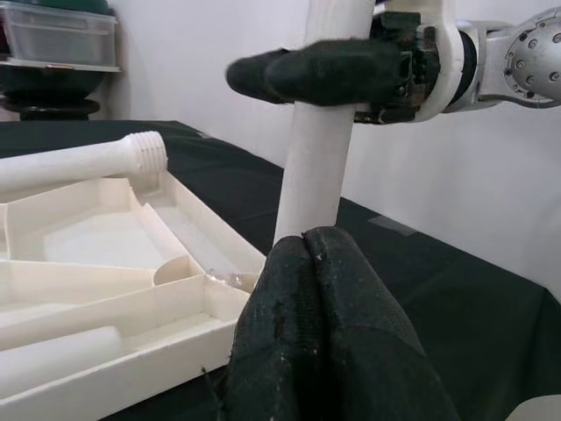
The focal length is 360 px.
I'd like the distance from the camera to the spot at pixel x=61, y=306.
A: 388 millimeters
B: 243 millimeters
B
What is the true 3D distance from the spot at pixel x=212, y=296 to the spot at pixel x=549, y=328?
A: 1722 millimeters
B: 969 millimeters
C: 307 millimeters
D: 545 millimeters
C
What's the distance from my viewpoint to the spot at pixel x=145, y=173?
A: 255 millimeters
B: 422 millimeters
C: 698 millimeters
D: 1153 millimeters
B
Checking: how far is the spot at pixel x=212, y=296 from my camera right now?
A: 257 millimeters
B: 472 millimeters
A
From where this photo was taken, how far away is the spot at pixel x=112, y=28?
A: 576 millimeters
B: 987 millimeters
B
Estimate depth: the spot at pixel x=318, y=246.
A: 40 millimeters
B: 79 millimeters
B
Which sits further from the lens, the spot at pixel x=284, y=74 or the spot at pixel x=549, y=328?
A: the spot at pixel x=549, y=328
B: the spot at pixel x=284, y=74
A
